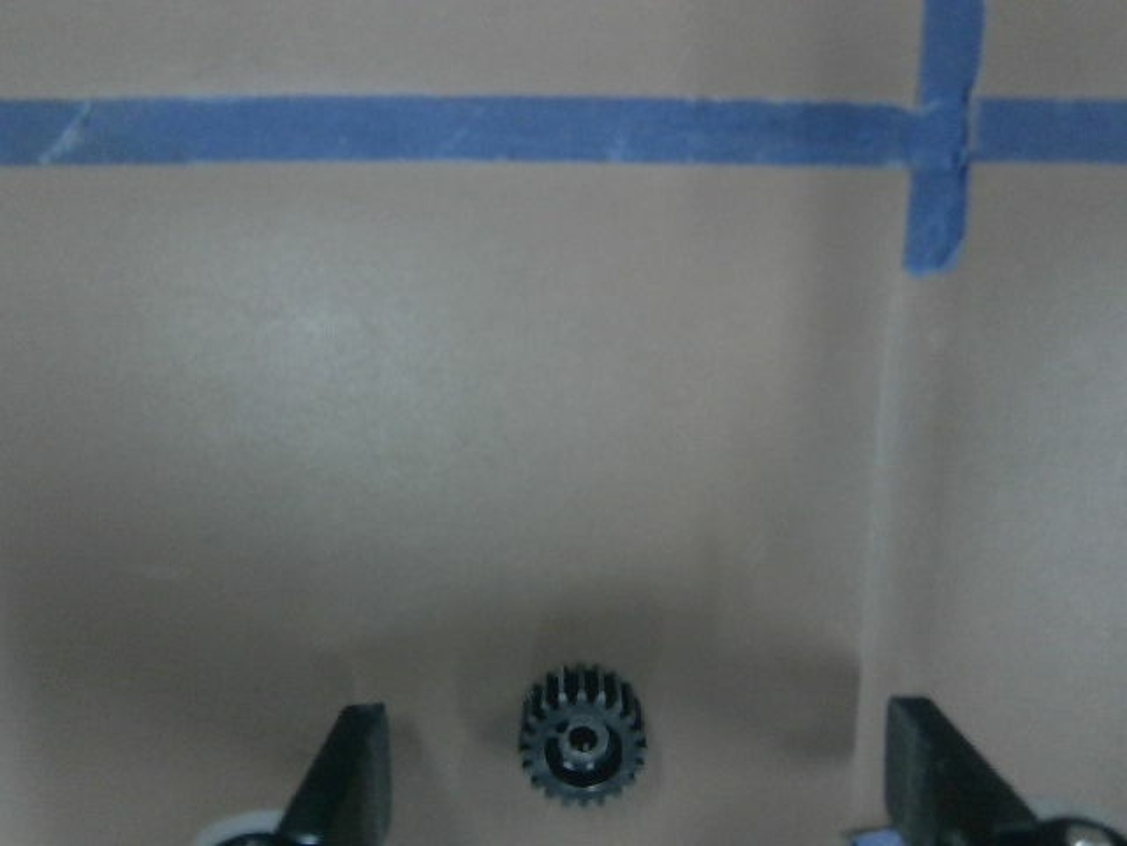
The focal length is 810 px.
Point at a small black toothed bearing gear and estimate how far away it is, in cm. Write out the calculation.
Pixel: (581, 723)
Edges: (582, 665), (582, 804)
Size in pixels = 804 − 665 = 139 px
Actual size ≈ 2.5 cm
Distance from the camera = focal length × actual size / size in pixels = 810 × 2.5 / 139 = 14.6 cm
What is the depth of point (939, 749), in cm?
12.5
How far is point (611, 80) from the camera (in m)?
0.129
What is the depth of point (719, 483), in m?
0.140
